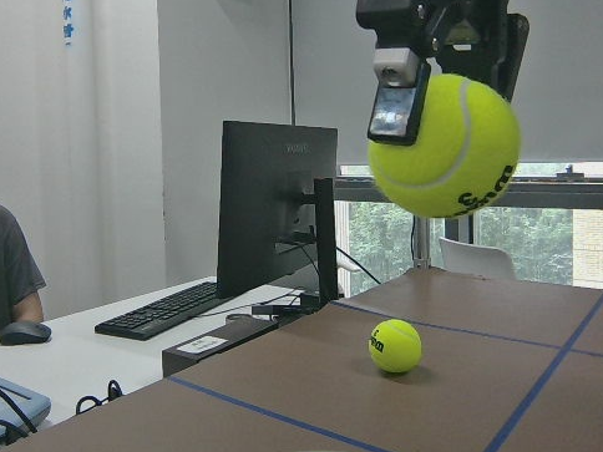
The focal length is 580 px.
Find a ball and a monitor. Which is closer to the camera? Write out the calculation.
Ball: pixel (461, 162), depth ≈ 25.1 cm
Monitor: pixel (278, 166), depth ≈ 116.5 cm
Depths: 25.1 < 116.5
Closer: ball
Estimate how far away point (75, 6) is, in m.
2.500
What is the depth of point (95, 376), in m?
1.021
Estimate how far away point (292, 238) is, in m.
1.236
